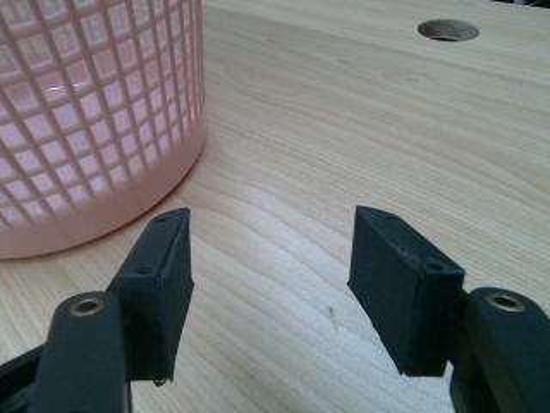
Operator: Check whether the distance from the camera to the basket near [40, 112] exceeds 7 centimetres. Answer yes or no.
Robot: Yes
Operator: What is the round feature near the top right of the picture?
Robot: It is a round hole in the wood-grain tabletop.
Operator: Checking: how far is the surface at [28, 336] from my camera right now, in cm? Just the number.
Robot: 15.2
Operator: I want to know how far the surface at [549, 284] is from the camera. Report lengths in cm. Just the number.
Robot: 16.8
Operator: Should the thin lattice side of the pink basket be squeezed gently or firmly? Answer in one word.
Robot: Gently
Operator: Please verify whether the lens is less than 40 centimetres from the surface at [497, 98]. Answer yes or no.
Robot: Yes
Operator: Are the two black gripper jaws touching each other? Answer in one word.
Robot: No
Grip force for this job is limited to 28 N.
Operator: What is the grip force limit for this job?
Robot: 28 N
